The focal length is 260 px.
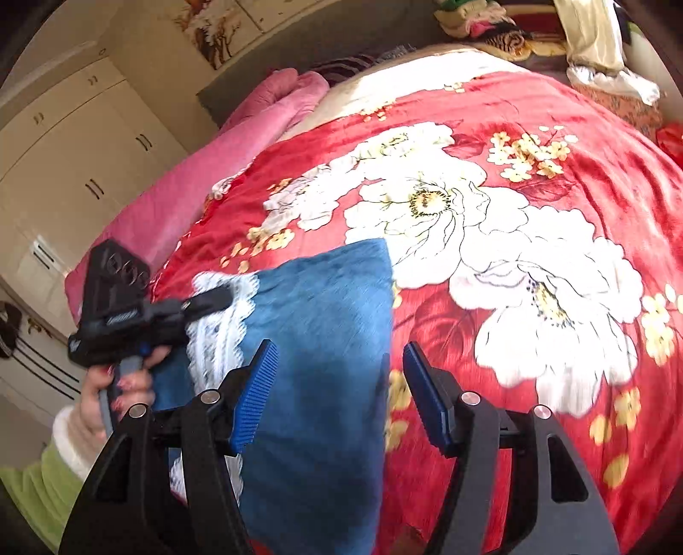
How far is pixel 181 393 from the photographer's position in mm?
212

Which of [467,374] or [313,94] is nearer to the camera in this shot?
[467,374]

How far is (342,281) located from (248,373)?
99mm

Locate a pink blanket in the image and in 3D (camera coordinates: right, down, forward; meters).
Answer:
(192, 179), at (-0.435, -0.300, 0.648)

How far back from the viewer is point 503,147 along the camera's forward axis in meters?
0.221

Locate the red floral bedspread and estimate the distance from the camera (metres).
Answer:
(533, 127), 0.206 metres

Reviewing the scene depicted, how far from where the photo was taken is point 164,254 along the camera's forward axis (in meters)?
0.630

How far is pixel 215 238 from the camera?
0.403 meters

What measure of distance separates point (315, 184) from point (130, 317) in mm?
288

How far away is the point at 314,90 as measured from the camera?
1.015 metres

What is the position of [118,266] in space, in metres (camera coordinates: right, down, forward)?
(-0.215, -0.015, 0.188)

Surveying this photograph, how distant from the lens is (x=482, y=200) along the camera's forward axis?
7.67 inches

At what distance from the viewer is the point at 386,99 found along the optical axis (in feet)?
1.660

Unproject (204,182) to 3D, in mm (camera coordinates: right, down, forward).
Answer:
(-396, -291, 661)

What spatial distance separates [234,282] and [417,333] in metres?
0.148

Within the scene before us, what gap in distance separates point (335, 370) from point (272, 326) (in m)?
0.057

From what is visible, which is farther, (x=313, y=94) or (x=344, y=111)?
(x=313, y=94)

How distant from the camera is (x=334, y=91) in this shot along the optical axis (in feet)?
3.459

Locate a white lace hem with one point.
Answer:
[222,324]
